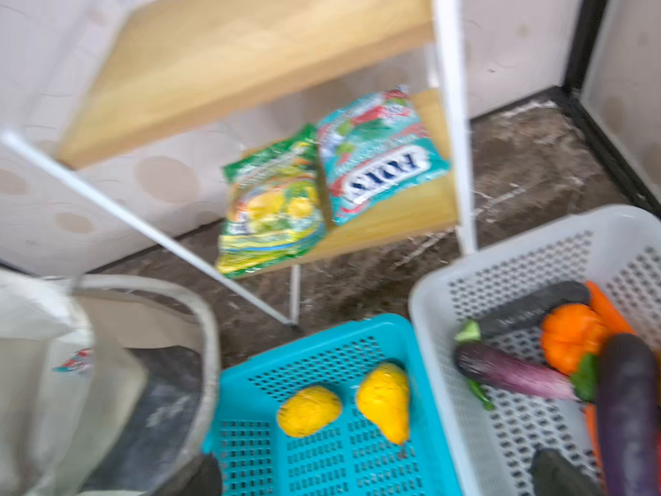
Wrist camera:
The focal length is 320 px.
The purple eggplant seen at (628, 422) is to the right of the end effector, true?
Answer: yes
What advance is still needed to bring the fingertips level with the purple eggplant seen at (628, 422)? Use a full sentence.
Answer: The forward offset of the purple eggplant seen at (628, 422) from the gripper's fingertips along the gripper's pointing direction is 132mm.
